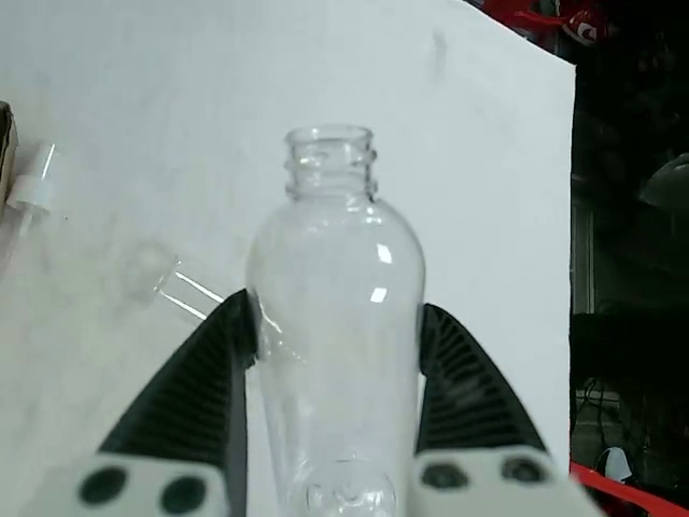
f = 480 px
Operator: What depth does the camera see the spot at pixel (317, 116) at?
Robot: 397 mm
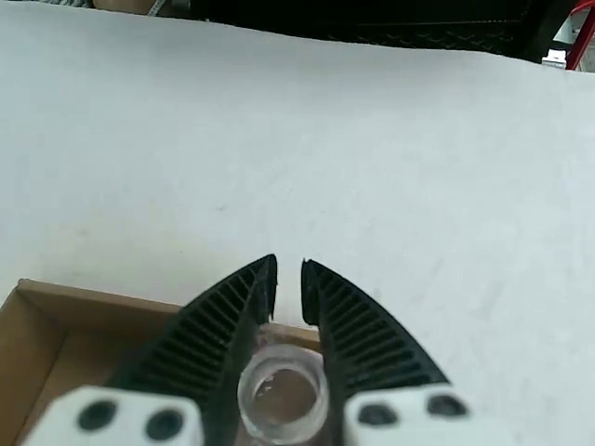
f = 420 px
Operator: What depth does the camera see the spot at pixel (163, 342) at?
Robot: 96 mm
